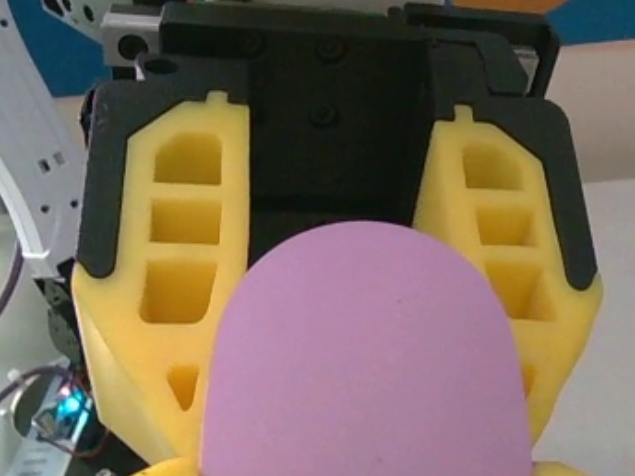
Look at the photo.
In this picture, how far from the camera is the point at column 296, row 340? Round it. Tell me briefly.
The estimated depth of the point at column 296, row 340 from the camera is 9 centimetres.
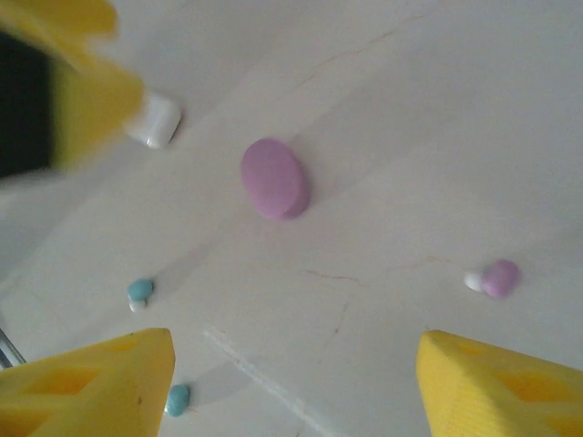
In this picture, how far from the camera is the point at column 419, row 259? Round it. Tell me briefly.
The estimated depth of the point at column 419, row 259 from the camera is 22 centimetres.
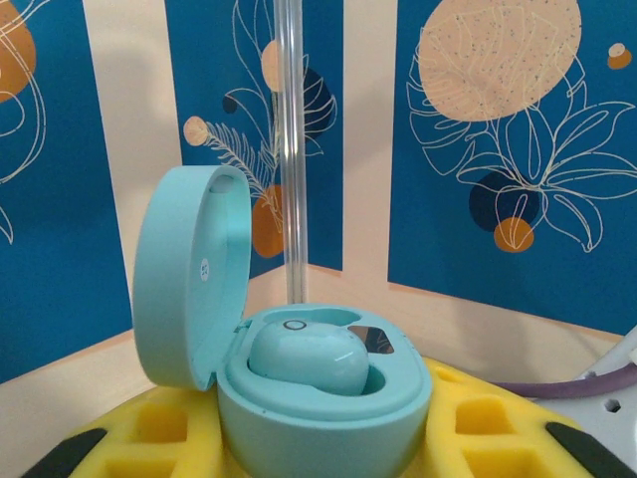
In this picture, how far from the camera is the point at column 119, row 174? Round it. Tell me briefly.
The estimated depth of the point at column 119, row 174 from the camera is 58 centimetres.
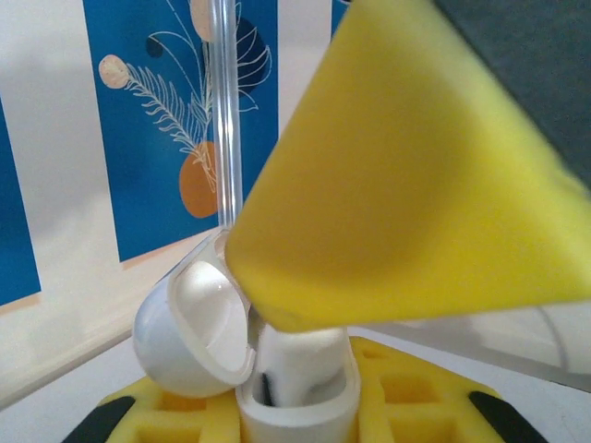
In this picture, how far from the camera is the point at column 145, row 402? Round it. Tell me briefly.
The estimated depth of the point at column 145, row 402 from the camera is 6 centimetres.
